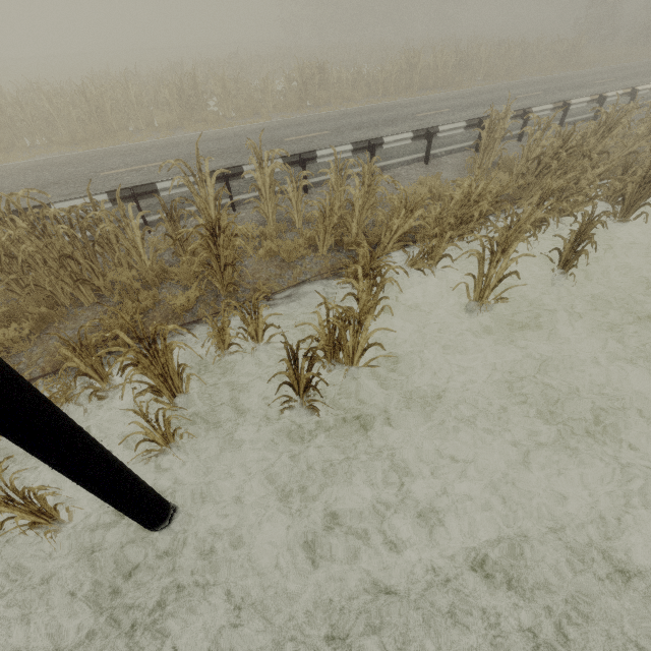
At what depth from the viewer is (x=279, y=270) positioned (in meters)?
6.21

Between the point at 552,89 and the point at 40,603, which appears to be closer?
the point at 40,603

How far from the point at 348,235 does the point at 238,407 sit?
3800 mm

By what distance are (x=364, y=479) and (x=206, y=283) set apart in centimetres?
421

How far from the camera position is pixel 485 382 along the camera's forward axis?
5.06 meters

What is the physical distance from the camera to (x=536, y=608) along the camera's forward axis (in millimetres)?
3111

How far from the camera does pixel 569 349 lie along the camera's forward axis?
18.0 feet

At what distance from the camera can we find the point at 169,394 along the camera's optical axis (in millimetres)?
4242

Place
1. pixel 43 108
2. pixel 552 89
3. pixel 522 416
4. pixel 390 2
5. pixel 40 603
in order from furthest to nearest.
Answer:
pixel 390 2
pixel 552 89
pixel 43 108
pixel 522 416
pixel 40 603

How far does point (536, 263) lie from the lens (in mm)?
7309

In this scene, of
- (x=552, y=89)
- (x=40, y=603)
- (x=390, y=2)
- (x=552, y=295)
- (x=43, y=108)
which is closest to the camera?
(x=40, y=603)

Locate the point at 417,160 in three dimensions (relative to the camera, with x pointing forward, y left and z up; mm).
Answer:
(9961, -2817, 5058)

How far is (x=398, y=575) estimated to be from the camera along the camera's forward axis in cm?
331

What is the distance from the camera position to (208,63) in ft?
69.1

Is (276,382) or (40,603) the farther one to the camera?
(276,382)

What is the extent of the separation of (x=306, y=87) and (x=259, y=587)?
1949 centimetres

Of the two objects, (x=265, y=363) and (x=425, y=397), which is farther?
(x=265, y=363)

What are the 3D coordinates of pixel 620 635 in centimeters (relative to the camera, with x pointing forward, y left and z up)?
(297, -270, -283)

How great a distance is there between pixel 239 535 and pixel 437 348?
13.1ft

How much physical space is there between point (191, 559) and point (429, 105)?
1778cm
